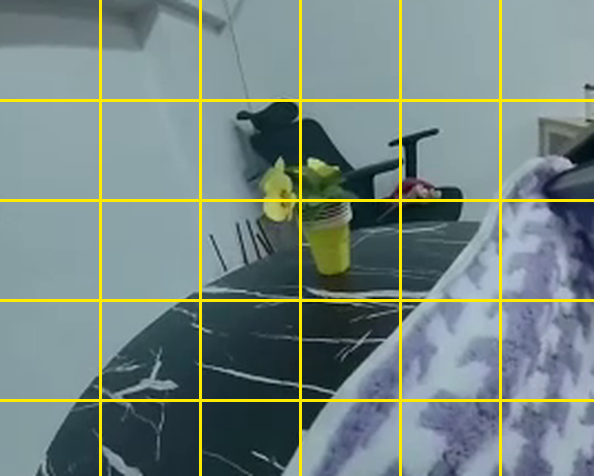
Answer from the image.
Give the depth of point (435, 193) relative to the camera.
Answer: Approximately 1.467 metres.
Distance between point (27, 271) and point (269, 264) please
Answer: Somewhere around 0.478 metres.
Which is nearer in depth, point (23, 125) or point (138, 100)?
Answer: Looks like point (23, 125).
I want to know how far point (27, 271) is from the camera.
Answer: Its depth is about 0.553 metres.
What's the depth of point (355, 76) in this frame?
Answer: Its depth is about 1.770 metres.
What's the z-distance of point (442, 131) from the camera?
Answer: Estimated at 1.828 metres.
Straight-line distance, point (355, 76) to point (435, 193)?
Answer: About 0.760 metres, straight-line.
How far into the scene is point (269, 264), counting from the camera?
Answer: 0.569 metres.
